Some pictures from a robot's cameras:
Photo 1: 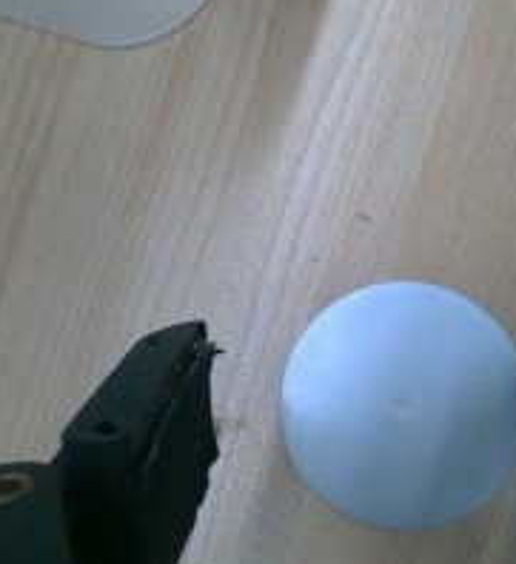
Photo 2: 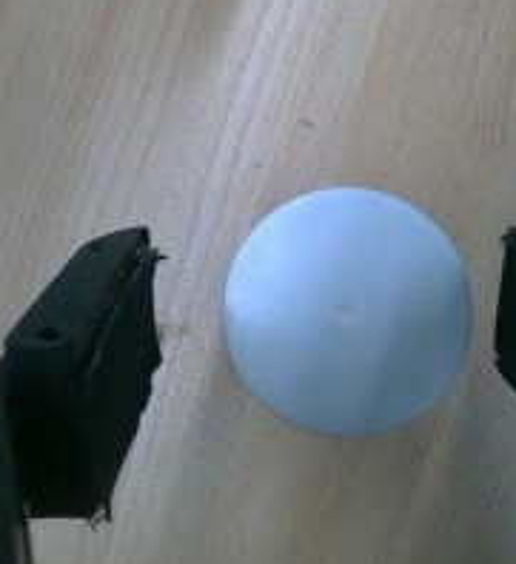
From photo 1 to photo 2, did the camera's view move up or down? down
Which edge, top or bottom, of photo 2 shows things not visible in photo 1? bottom
